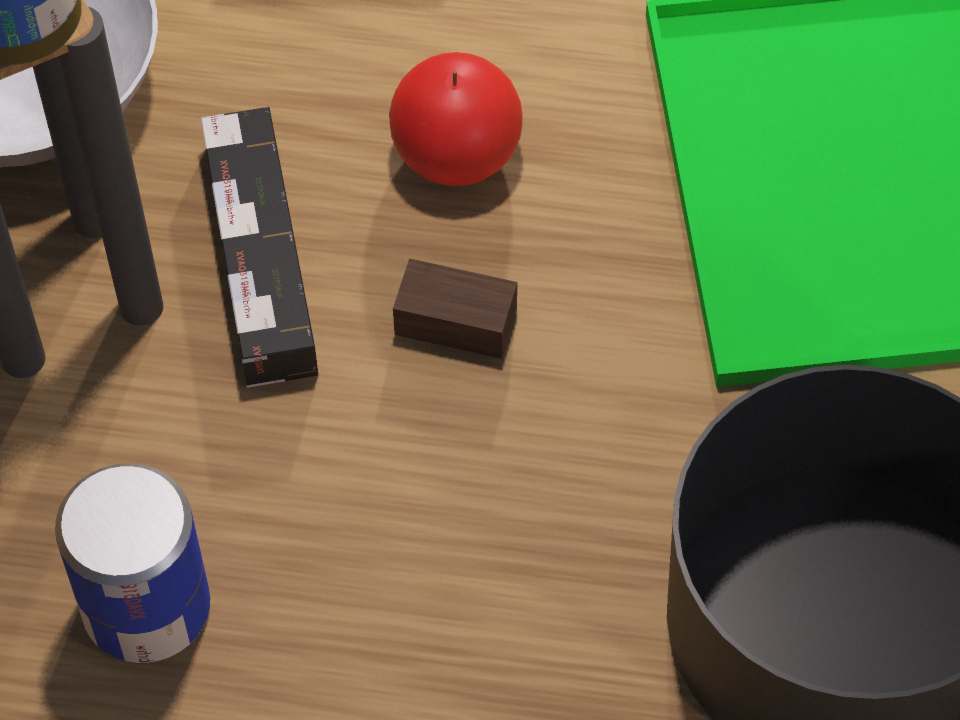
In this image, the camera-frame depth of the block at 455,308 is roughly 1.55 m.
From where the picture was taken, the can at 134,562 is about 1.38 m away.
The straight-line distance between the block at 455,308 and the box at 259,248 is 0.13 m.
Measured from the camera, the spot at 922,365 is 1.56 m away.
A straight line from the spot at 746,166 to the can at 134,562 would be 0.49 m long.
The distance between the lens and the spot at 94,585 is 1.38 m.
